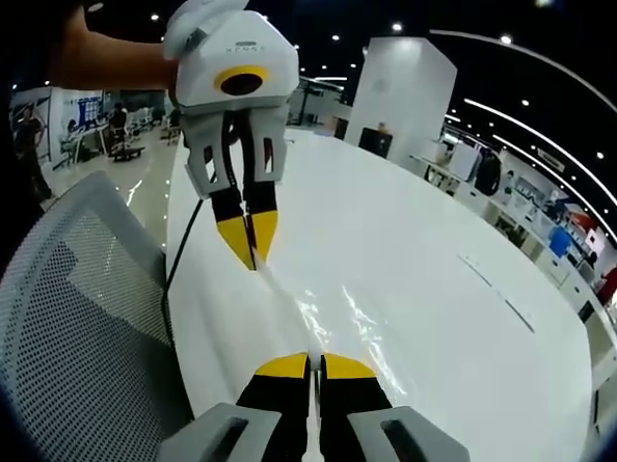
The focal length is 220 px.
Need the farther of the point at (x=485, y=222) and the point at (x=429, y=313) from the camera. The point at (x=485, y=222)
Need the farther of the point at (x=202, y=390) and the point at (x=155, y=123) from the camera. The point at (x=155, y=123)
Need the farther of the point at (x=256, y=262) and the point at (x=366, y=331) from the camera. The point at (x=366, y=331)
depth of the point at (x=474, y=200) 1.613 m
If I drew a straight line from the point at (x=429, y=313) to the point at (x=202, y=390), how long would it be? 0.309 m
